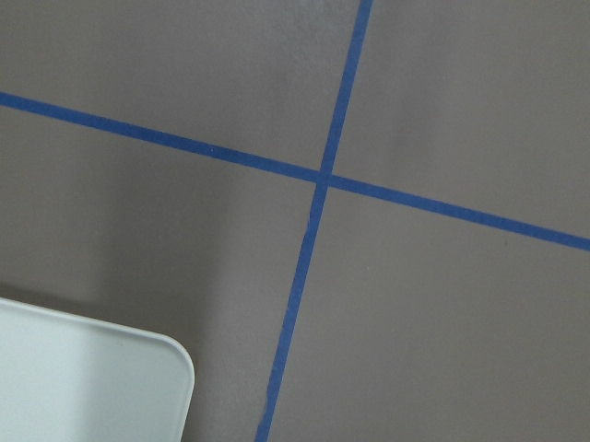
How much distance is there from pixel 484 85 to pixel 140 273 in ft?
1.06

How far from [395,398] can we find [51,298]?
0.962 feet

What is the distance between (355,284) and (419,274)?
2.18 inches

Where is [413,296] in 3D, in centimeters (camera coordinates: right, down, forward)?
(9.9, 6.5, 35.7)

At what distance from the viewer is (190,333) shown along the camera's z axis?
34.6 cm

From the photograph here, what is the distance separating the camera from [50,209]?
33.6 cm

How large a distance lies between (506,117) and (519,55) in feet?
0.17

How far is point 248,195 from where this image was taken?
0.35 meters

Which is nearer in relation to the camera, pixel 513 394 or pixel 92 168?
pixel 92 168

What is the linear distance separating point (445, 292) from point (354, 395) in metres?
0.12

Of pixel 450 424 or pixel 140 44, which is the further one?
pixel 450 424

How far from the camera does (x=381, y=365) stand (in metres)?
0.36

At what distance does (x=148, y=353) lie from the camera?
0.34 meters

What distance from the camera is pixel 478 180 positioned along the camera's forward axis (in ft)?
1.17

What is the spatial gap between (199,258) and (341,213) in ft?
0.40

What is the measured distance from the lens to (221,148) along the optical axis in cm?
34.3

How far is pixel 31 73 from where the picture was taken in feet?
1.09

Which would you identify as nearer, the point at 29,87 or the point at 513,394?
the point at 29,87

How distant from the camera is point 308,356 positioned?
0.35 meters

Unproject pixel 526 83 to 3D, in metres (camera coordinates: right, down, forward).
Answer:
(0.195, -0.115, 0.357)

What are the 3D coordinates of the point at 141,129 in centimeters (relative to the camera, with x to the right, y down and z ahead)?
(-12.2, -7.2, 33.8)
